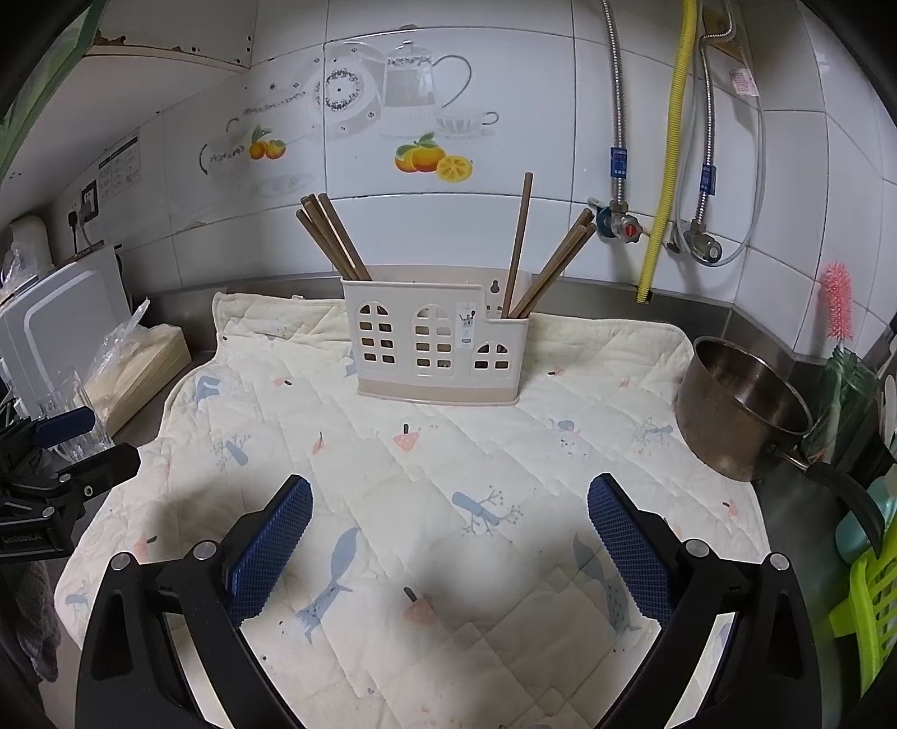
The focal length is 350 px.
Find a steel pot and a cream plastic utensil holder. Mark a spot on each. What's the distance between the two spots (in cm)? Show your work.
Steel pot: at (743, 419), depth ~ 24.0 cm
Cream plastic utensil holder: at (431, 335), depth ~ 35.0 cm
Difference across the image ~ 31.2 cm
Depth difference = 35.0 - 24.0 = 11.0 cm
Total distance = sqrt(difference across the image**2 + depth difference**2) = sqrt(31.2**2 + 11.0**2) = 33.1 cm
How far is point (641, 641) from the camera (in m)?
0.162
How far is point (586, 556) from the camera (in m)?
0.231
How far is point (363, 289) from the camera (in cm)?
33.1
